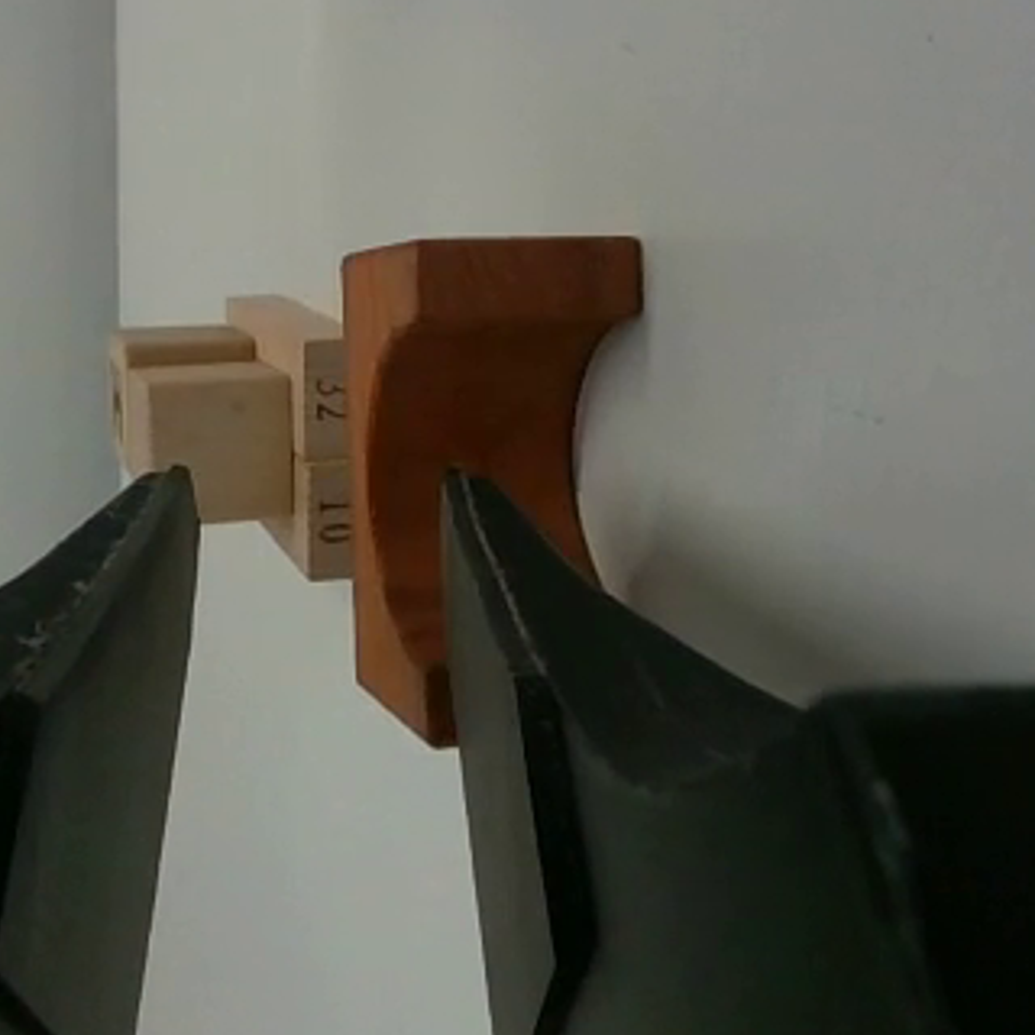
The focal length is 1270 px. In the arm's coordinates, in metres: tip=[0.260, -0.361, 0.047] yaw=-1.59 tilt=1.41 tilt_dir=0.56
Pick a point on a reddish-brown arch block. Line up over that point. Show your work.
Reddish-brown arch block: pixel (506, 383)
Spot straight below the gripper: (614, 503)
Offset right in the image: about -0.005 m
Offset up in the image: about 0.015 m
Image right, in the arm's axes = (cos(yaw), sin(yaw)) = (cos(-1.59), sin(-1.59)) = (-0.019, -1.000)
Image up, in the arm's axes = (-sin(yaw), cos(yaw)) = (1.000, -0.019)
Move = offset right * image right + offset up * image up = -0.005 * (-0.019, -1.000) + 0.015 * (1.000, -0.019) = (0.015, 0.005) m
Target = tip + move = (0.260, -0.361) + (0.015, 0.005) = (0.275, -0.356) m
Length of the move = sqrt(0.015^2 + 0.005^2) = 0.016 m
Lined up before moving (within 0.02 m)? 0.016 < 0.02, so yes
